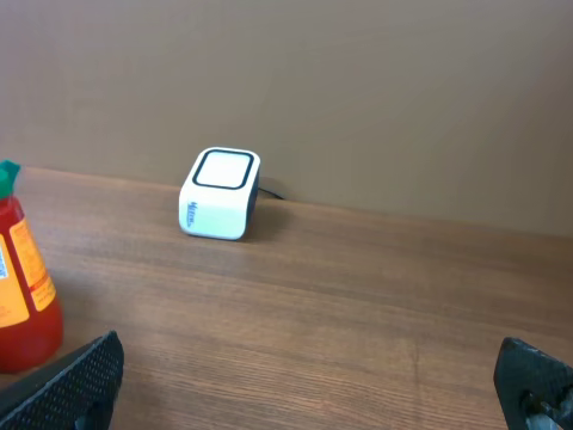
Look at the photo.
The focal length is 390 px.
1. How far ahead of the fingertips, in the direction they point, is the bottle located at (8, 306)?
Around 5.7 inches forward.
2. Does the bottle located at (8, 306) appear on the right-hand side relative to the gripper?
no
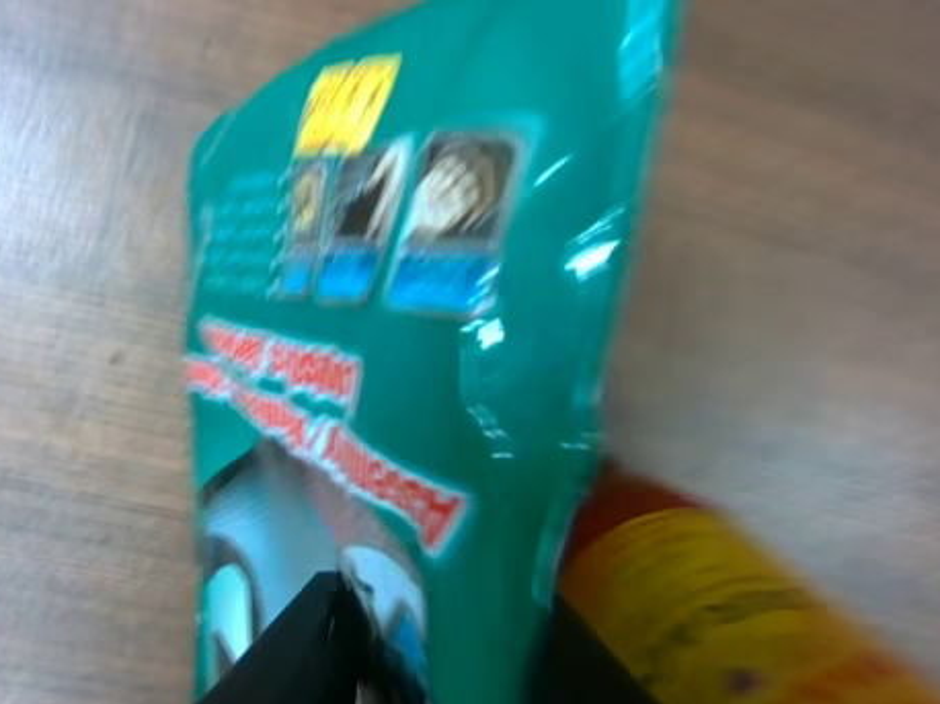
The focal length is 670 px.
3. How far ahead of the fingertips, in the direction they point, is the packet located at (417, 181)?
Around 1.0 inches forward.
